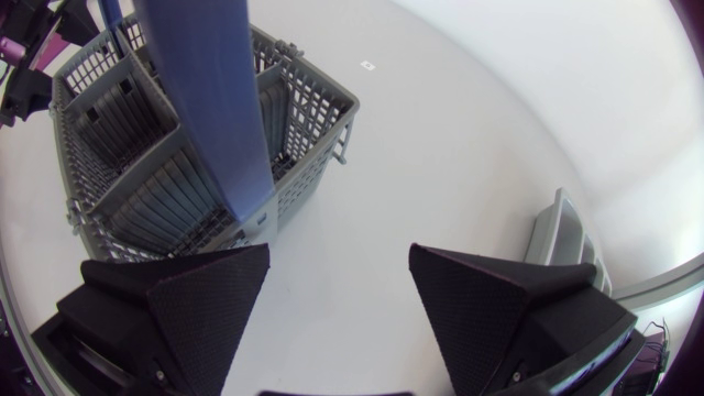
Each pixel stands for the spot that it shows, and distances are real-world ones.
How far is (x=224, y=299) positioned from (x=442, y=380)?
0.785ft

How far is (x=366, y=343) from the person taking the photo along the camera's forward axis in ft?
0.602

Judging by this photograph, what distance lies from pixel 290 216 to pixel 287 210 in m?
0.023

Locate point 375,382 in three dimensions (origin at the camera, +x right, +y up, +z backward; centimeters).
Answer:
(3.0, -17.4, -16.9)

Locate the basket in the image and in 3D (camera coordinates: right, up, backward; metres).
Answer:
[165, 154], at (-0.093, 0.016, -0.108)

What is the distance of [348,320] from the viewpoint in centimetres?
18.9

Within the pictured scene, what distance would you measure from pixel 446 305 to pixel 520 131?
1.434ft

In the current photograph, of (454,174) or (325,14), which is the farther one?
(325,14)

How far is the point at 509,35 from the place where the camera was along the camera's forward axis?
351 millimetres

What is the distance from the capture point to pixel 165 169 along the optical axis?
11.2 centimetres

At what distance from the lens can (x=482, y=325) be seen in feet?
0.177

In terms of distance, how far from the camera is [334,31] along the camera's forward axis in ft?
1.116

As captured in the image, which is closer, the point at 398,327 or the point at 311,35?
the point at 398,327

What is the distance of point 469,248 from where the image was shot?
0.799 ft

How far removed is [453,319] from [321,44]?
0.357 m

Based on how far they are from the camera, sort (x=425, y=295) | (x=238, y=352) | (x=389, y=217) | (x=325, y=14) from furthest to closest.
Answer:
1. (x=325, y=14)
2. (x=389, y=217)
3. (x=238, y=352)
4. (x=425, y=295)

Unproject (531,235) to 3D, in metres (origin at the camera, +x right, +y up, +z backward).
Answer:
(0.270, -0.072, -0.275)

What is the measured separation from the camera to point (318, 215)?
220 millimetres
